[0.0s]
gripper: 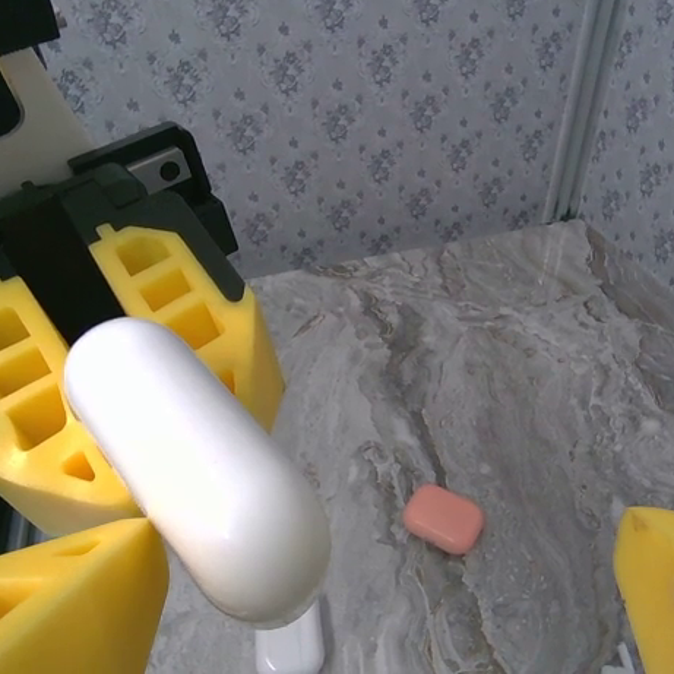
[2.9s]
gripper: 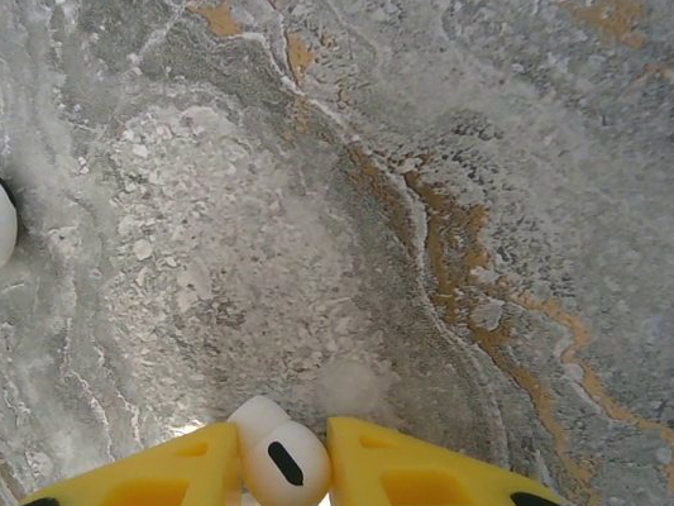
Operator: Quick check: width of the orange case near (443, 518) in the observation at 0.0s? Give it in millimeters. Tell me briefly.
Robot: roughly 59mm
